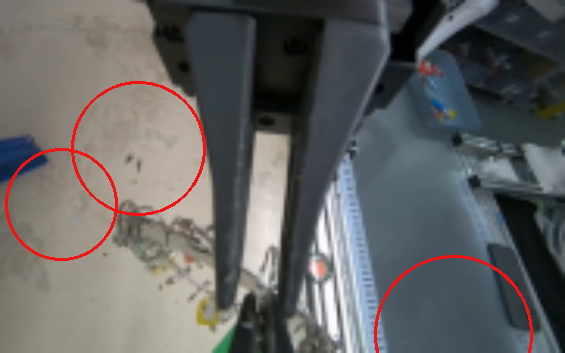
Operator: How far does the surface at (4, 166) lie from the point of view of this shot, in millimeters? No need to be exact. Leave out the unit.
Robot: 295
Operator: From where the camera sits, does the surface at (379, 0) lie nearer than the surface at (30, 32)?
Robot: Yes.
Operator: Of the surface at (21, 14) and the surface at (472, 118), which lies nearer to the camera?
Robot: surface at (21, 14)
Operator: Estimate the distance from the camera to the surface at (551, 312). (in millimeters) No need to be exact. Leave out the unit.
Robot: 692
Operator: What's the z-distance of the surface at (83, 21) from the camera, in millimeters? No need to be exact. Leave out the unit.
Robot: 437
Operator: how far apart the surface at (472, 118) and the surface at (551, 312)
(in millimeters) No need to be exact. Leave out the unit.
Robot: 485
